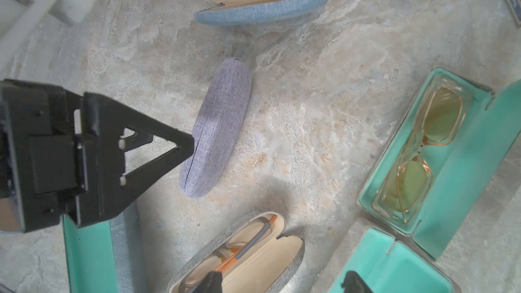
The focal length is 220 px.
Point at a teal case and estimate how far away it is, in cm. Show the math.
Position in the image: (463, 163)
Endpoints: (412, 104), (500, 162)
Size in the image = √((500 − 412)² + (162 − 104)²) = 105 px
True size ≈ 9.2 cm
Depth = focal length × true size ÷ size in the image = 220 × 9.2 ÷ 105 = 19.3 cm
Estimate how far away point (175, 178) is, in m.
0.320
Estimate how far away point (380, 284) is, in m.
0.239
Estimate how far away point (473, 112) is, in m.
0.219
